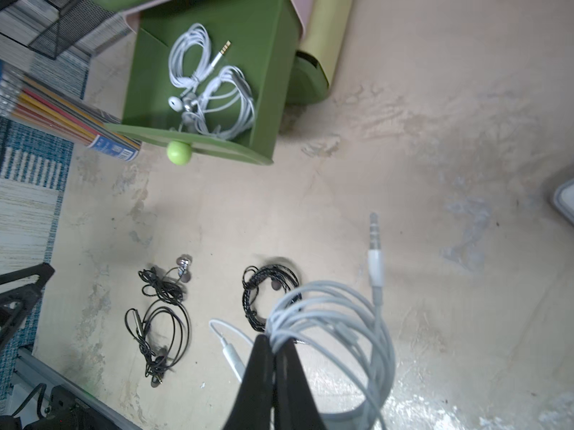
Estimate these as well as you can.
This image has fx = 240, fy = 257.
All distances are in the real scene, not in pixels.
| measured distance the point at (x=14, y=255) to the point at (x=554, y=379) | 92.3 cm |
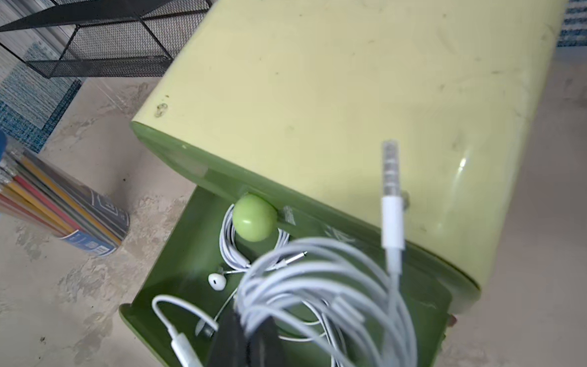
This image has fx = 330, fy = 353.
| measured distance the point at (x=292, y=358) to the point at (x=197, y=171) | 16.5 cm |
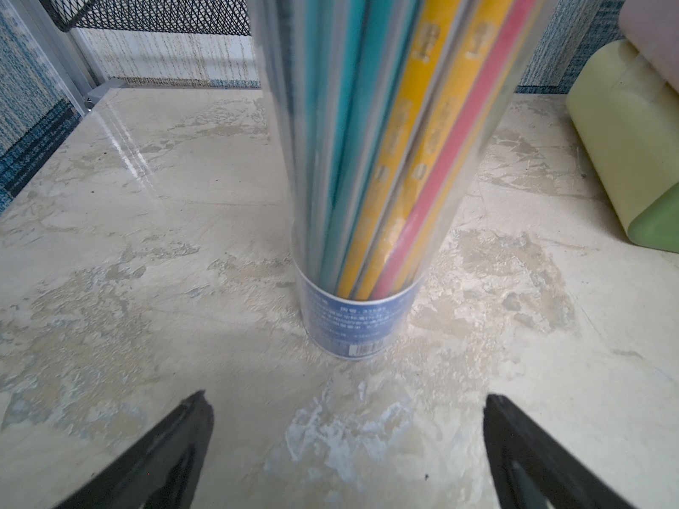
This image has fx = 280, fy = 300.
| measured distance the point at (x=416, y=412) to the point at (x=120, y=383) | 16.1 cm |
